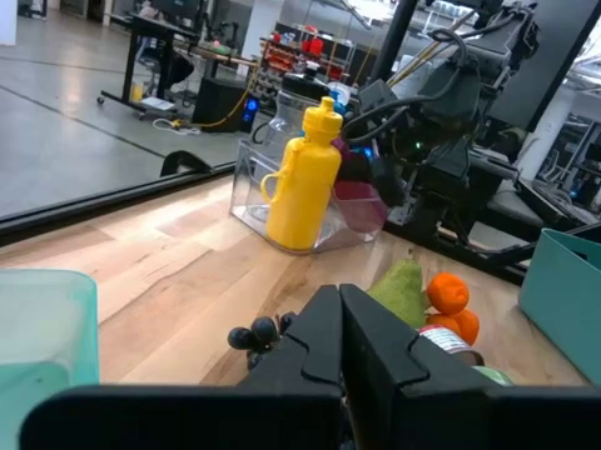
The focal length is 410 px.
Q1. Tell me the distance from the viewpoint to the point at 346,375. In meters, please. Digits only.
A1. 0.088

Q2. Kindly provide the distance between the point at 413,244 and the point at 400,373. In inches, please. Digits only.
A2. 27.0

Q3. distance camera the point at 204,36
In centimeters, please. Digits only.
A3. 427.4

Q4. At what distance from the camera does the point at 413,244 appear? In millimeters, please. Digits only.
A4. 723

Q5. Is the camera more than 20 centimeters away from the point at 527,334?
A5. yep

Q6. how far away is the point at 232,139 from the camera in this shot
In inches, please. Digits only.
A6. 167.6

